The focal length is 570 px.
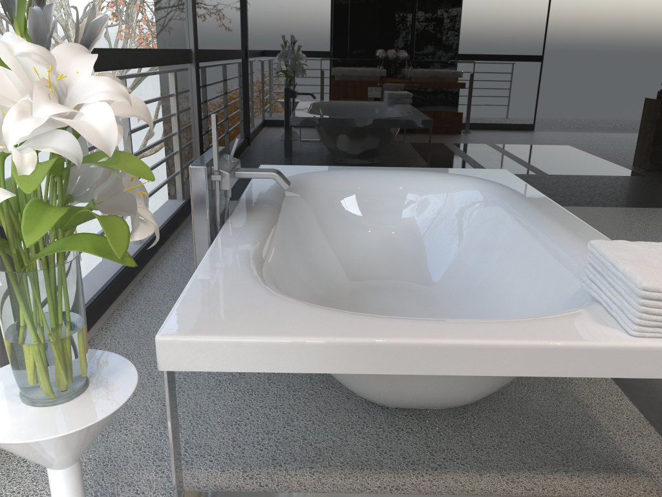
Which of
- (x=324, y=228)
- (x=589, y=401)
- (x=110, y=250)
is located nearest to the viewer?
(x=110, y=250)

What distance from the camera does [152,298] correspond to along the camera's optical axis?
2.63m

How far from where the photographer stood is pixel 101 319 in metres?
2.42

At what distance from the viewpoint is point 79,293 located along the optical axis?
101 cm

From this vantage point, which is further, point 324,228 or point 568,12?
point 568,12

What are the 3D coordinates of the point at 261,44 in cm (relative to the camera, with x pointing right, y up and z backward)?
(-48, 138, -399)

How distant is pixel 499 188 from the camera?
2.67 m

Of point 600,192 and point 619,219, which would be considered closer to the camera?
point 619,219

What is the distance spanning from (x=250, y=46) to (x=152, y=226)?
3323mm

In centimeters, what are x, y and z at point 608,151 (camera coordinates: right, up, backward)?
(204, 68, -423)

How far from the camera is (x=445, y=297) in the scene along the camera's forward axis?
8.47ft

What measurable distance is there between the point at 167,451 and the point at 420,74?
3.20 metres

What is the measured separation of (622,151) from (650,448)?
10.2 feet

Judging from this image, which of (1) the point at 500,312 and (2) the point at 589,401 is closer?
(2) the point at 589,401

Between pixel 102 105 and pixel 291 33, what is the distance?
133 inches

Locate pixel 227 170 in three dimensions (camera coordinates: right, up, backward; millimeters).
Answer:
(-367, 257, -2041)

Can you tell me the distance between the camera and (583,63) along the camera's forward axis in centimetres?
403

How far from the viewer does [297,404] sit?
1.86m

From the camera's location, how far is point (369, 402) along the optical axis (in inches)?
74.0

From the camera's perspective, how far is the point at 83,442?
104 cm

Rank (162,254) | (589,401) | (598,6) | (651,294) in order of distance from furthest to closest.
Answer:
(598,6)
(162,254)
(589,401)
(651,294)

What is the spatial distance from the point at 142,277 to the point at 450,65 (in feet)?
8.41

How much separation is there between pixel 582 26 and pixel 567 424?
3.15 m
